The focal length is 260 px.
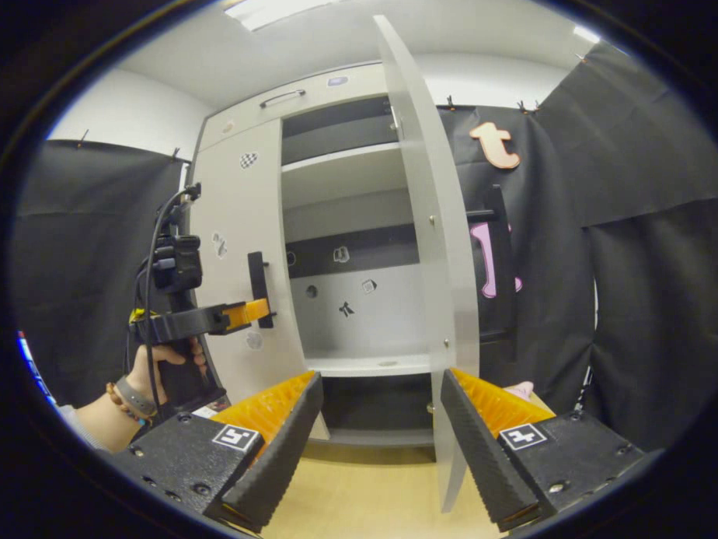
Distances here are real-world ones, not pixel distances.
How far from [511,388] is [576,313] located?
0.461m

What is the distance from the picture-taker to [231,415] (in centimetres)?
8.4

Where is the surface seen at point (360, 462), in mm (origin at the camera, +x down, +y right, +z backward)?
(619, -9, -507)

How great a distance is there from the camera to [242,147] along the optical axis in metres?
0.458

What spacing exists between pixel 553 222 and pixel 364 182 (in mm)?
783

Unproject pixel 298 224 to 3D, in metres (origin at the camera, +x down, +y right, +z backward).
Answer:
(-0.154, -0.185, -0.728)

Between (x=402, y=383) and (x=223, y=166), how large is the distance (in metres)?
0.853

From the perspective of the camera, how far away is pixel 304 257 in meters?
0.742

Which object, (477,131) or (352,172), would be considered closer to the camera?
(352,172)

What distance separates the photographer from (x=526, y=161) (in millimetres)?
773

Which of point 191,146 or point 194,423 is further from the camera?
point 191,146

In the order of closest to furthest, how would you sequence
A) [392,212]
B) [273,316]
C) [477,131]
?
[273,316], [392,212], [477,131]

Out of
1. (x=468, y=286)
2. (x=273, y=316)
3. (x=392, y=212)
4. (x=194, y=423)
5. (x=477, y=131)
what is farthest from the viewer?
(x=477, y=131)

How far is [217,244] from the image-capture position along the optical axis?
0.466 metres

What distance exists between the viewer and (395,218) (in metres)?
0.661

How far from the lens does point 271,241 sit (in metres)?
0.438

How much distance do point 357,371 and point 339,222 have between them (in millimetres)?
454

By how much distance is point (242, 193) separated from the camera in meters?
0.454

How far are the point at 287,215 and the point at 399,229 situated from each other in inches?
13.70

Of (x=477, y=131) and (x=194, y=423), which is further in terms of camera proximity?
(x=477, y=131)

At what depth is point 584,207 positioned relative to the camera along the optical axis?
0.663 metres

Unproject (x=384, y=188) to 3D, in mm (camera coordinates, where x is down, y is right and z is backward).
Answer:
(-241, 63, -621)

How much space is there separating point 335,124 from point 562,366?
51.53 inches
